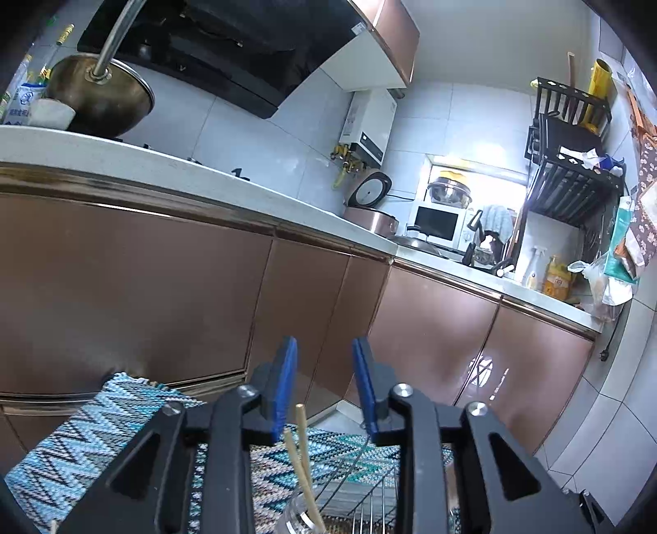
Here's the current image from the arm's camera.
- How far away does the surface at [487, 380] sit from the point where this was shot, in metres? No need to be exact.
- 0.71 m
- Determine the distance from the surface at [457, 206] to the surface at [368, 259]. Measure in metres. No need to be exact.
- 0.89 m
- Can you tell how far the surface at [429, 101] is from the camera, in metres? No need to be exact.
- 1.40 m
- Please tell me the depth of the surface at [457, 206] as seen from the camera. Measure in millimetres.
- 1313 mm
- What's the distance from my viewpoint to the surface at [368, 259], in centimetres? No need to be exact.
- 82 cm
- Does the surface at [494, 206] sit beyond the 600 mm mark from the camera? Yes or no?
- yes
